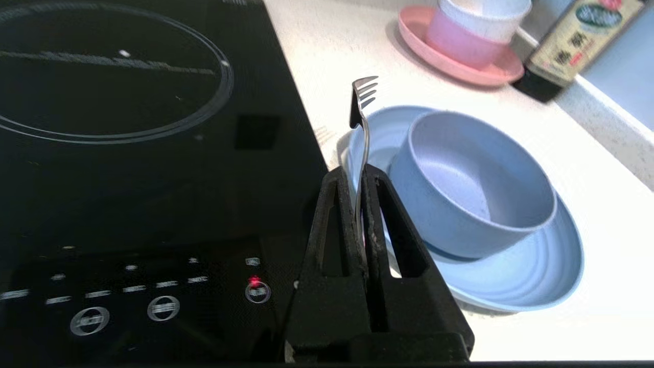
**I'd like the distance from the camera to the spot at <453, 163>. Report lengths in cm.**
roughly 25.7 cm

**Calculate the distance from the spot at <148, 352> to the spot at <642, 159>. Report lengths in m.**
roughly 0.518 m

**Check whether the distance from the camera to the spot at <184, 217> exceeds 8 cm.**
yes

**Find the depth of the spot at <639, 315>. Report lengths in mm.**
roughly 235 mm

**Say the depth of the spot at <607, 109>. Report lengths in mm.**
roughly 427 mm

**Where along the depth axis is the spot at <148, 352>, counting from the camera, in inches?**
roughly 5.5 in

